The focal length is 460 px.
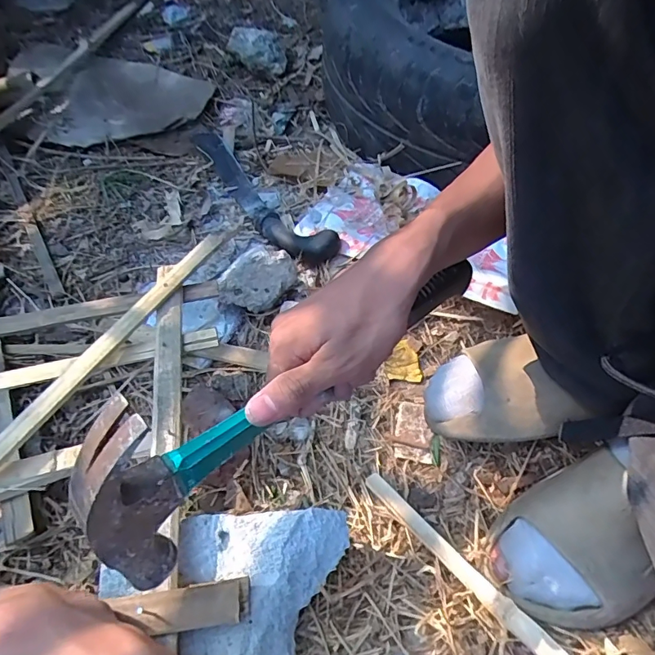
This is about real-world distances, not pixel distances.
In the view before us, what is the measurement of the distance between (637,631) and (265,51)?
3.212 ft

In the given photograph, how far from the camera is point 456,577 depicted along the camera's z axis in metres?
0.38

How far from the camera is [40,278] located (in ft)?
1.85

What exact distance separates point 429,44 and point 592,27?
51.7 cm

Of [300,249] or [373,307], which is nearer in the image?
[373,307]

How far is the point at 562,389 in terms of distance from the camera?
1.371ft

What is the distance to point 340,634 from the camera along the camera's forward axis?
356mm

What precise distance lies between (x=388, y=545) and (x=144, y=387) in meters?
0.29

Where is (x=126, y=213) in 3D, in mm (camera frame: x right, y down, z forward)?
(-287, -163, 653)

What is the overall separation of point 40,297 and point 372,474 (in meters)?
0.44

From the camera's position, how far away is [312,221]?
0.64m

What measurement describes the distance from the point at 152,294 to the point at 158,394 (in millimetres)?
101

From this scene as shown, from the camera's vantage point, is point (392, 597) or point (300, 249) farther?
point (300, 249)

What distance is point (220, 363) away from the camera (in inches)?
19.73

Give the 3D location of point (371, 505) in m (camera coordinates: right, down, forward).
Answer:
(0.042, 0.169, 0.433)

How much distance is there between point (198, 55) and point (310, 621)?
1.00m

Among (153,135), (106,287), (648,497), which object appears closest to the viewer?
(648,497)

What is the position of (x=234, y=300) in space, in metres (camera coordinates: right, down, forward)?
(-0.108, -0.032, 0.531)

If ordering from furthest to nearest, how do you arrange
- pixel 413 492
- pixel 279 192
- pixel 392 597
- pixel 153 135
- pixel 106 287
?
pixel 153 135 → pixel 279 192 → pixel 106 287 → pixel 413 492 → pixel 392 597

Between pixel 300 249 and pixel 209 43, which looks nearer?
pixel 300 249

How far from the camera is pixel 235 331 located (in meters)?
0.55

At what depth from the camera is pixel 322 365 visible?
26.9 cm

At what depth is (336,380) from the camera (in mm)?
270
